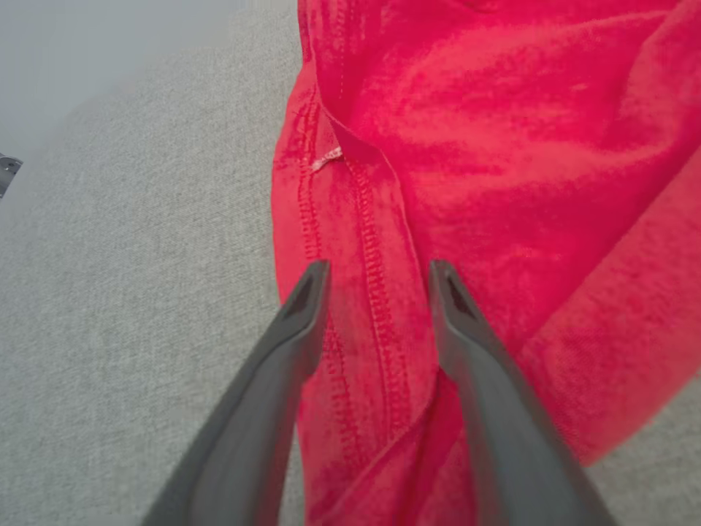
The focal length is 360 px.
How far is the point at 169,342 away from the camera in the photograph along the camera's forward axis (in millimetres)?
138

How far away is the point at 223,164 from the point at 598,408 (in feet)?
0.550

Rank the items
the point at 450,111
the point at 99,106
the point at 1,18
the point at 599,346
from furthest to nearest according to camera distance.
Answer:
the point at 1,18 > the point at 99,106 > the point at 450,111 > the point at 599,346

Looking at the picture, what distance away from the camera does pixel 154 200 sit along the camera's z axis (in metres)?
0.180

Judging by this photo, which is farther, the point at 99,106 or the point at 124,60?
the point at 124,60

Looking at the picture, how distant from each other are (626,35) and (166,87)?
0.253 metres

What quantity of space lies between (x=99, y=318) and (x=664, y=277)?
20.2 cm

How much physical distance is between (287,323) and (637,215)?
0.318 feet

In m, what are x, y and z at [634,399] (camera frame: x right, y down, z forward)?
(0.066, 0.032, 0.079)

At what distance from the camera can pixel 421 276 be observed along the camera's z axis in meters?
0.108

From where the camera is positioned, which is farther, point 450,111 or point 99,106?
point 99,106

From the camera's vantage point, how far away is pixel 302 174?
0.460ft

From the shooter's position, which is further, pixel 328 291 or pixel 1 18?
pixel 1 18

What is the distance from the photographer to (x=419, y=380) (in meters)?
0.096

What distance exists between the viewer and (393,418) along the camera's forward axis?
9.6 centimetres

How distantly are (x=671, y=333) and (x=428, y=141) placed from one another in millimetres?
87

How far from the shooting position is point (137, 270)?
0.162m

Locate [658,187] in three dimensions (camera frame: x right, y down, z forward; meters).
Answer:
(0.084, -0.021, 0.091)

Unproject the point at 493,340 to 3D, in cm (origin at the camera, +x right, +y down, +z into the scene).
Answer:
(3.1, 1.7, 7.8)

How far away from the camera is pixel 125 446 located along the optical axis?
5.02 inches

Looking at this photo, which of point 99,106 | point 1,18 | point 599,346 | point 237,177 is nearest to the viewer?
point 599,346

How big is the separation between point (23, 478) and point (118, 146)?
17.9cm

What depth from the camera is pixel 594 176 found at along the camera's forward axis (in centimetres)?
9.7
